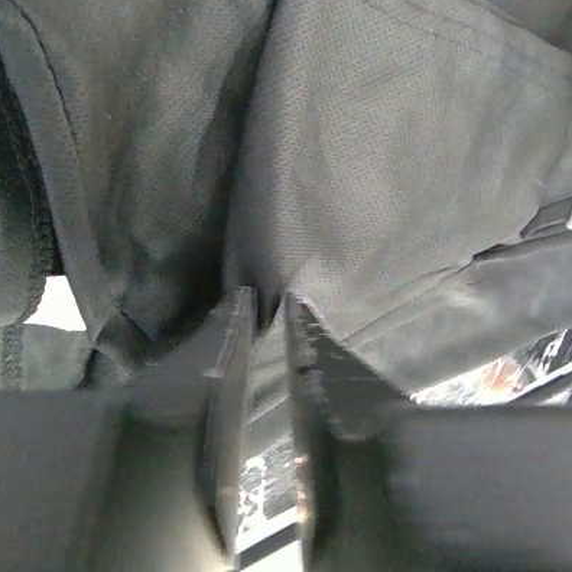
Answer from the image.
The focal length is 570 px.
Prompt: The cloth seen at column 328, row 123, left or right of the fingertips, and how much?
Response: Right 0.016 m

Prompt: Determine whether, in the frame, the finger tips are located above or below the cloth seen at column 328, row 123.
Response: Below

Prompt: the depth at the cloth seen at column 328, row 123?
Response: 0.152 m

